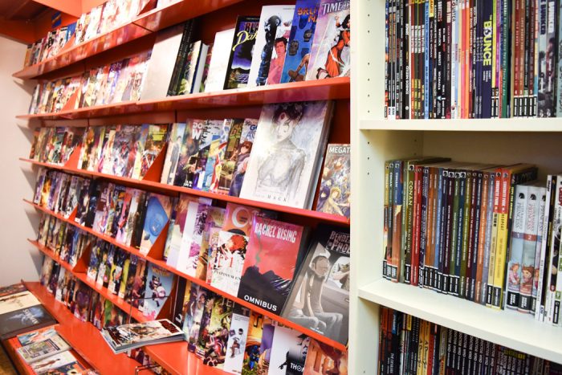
**Question:** What's the book cover at x=323, y=286's width? No need to be exact. Answer in a sentence.
**Answer:** The width across the book cover at x=323, y=286 works out to 15 centimeters.

**Question:** Which is closest to the camera between the book with white cover at x=219, y=60 and the book cover at x=323, y=286? Answer in a sentence.
**Answer:** For the book with white cover at x=219, y=60 versus the book cover at x=323, y=286, closer to the camera is the book cover.

**Question:** how long is the book with white cover at x=219, y=60
No need to be exact. Answer in a sentence.
**Answer:** In the real world, the longest dimension of the book with white cover at x=219, y=60 is about 21 centimeters.

